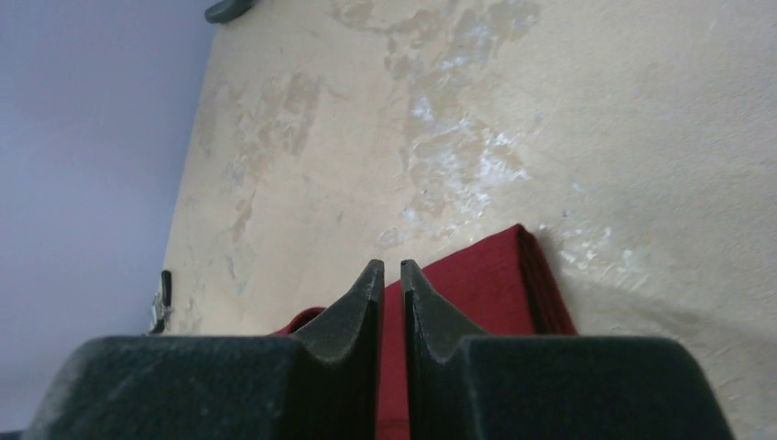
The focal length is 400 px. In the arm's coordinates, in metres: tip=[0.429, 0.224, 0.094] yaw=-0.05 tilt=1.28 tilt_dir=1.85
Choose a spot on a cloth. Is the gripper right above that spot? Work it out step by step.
Cloth: pixel (492, 279)
Going straight down, the gripper lands at: (493, 280)
Offset right in the image: about 0.000 m
Offset up in the image: about 0.000 m
Image right, in the arm's axes = (cos(yaw), sin(yaw)) = (cos(-0.05), sin(-0.05)) = (0.999, -0.050)
Image up, in the arm's axes = (-sin(yaw), cos(yaw)) = (0.050, 0.999)
Move = offset right * image right + offset up * image up = 0.000 * (0.999, -0.050) + 0.000 * (0.050, 0.999) = (0.000, 0.000) m
Target = tip + move = (0.429, 0.224) + (0.000, 0.000) = (0.429, 0.224) m
Length of the move = sqrt(0.000^2 + 0.000^2) = 0.000 m
Lined up (within 0.02 m)? 0.000 < 0.02, so yes
